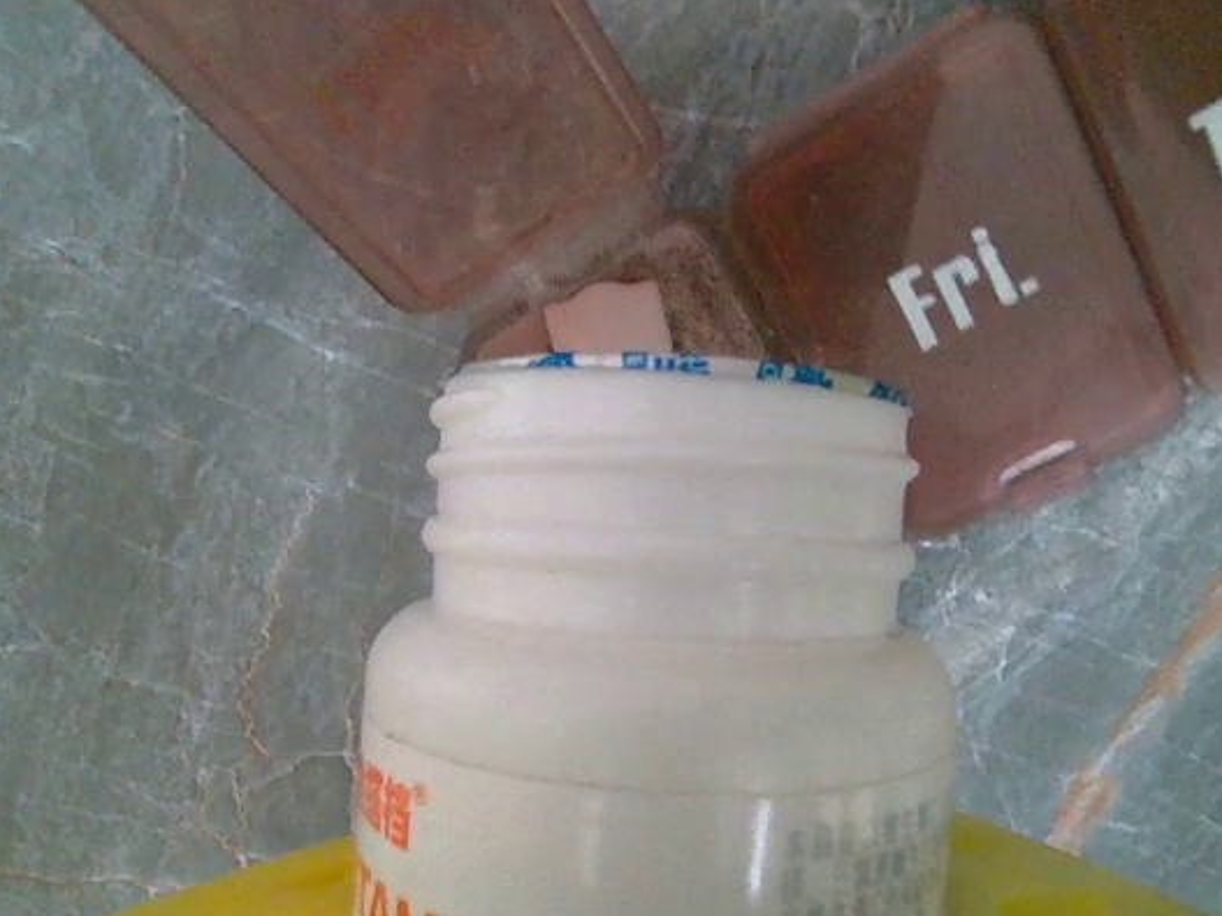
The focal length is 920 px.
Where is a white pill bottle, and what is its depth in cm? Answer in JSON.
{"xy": [657, 759], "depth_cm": 5.4}
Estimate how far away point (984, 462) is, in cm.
8.2
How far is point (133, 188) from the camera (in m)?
0.103
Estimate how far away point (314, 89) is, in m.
0.064
